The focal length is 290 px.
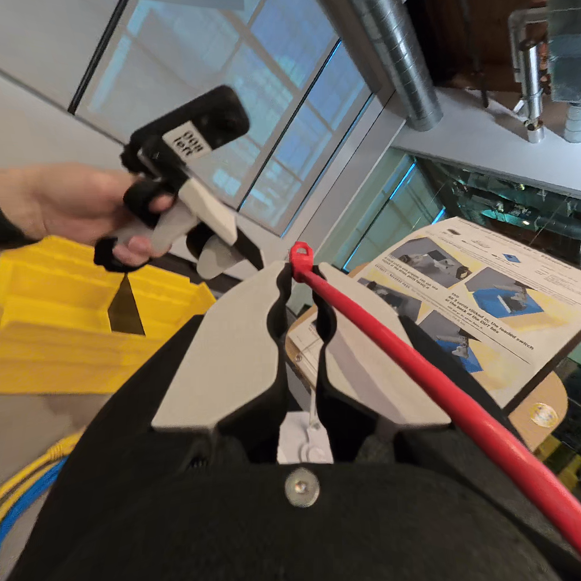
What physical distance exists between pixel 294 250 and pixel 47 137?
2.882 m

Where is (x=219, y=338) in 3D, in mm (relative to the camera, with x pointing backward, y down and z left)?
(-89, 14, 20)

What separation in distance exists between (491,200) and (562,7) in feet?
8.534

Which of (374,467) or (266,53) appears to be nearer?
(374,467)

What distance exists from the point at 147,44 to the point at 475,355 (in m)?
2.992

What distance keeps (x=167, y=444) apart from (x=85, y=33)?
300.0cm

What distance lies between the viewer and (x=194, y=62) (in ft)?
7.997

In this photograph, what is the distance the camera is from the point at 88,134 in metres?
2.286

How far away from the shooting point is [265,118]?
2.956m

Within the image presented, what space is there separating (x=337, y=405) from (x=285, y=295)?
0.062 meters

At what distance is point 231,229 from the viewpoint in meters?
0.204

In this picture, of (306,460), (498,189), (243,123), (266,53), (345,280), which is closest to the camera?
(345,280)

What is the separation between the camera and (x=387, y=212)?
15.218ft

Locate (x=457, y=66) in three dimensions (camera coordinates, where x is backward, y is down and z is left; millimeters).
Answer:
(-3096, -2480, -1867)

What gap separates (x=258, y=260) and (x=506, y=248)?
0.460 metres

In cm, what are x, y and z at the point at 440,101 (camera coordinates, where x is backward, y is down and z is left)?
(-311.1, -209.4, -167.3)

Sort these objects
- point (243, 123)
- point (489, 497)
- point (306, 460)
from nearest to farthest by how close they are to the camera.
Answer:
point (489, 497)
point (243, 123)
point (306, 460)

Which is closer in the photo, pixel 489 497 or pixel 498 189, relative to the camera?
pixel 489 497

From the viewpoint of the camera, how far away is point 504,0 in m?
2.253

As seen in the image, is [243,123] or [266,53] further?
[266,53]

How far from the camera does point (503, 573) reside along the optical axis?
4.1 centimetres

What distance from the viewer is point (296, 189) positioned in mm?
3562

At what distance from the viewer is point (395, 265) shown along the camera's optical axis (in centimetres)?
49.9
